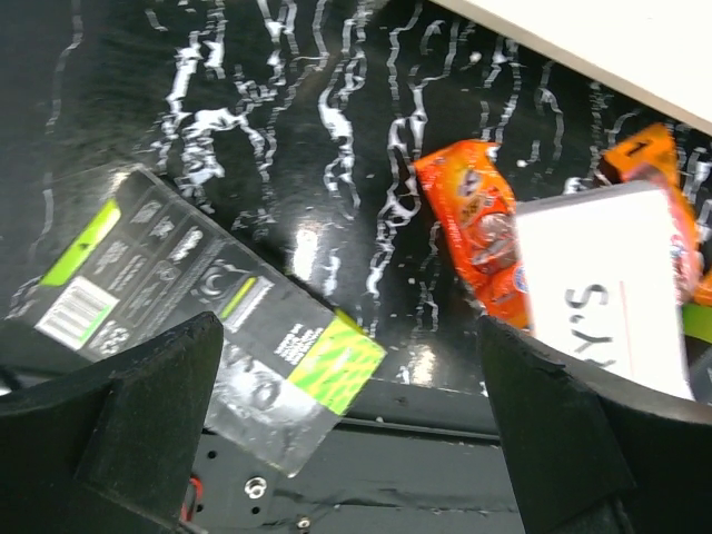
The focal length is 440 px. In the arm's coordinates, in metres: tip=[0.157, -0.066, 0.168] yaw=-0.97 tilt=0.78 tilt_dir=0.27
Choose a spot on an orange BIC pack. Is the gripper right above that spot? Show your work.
Orange BIC pack: at (471, 197)
Where the gripper would land: (294, 278)
Offset right in the picture ≈ 0.139 m
Offset up in the picture ≈ 0.050 m
Picture right, in the arm's axes = (cos(yaw), sin(yaw)) = (cos(-0.97), sin(-0.97)) = (0.565, -0.825)
Picture up, in the arm's axes = (-sin(yaw), cos(yaw)) = (0.825, 0.565)
Move = offset right · picture right + offset up · picture up = 0.139 · (0.565, -0.825) + 0.050 · (0.825, 0.565) = (0.120, -0.086) m
New position = tip + move = (0.157, -0.066) + (0.120, -0.086) = (0.277, -0.152) m
Length of the move = √(0.120² + (-0.086)²) = 0.148 m
Lined up (within 0.02 m)? 0.148 ≥ 0.02, so no
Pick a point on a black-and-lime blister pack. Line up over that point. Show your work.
Black-and-lime blister pack: at (149, 264)
Where the gripper would land: (294, 278)
Offset right in the picture ≈ -0.077 m
Offset up in the picture ≈ 0.010 m
Picture right, in the arm's axes = (cos(yaw), sin(yaw)) = (cos(-0.97), sin(-0.97)) = (0.565, -0.825)
Picture up, in the arm's axes = (-sin(yaw), cos(yaw)) = (0.825, 0.565)
Move = offset right · picture right + offset up · picture up = -0.077 · (0.565, -0.825) + 0.010 · (0.825, 0.565) = (-0.035, 0.069) m
New position = tip + move = (0.157, -0.066) + (-0.035, 0.069) = (0.122, 0.003) m
Length of the move = √((-0.035)² + 0.069²) = 0.077 m
Lined up before moving (within 0.02 m)? 0.077 ≥ 0.02, so no
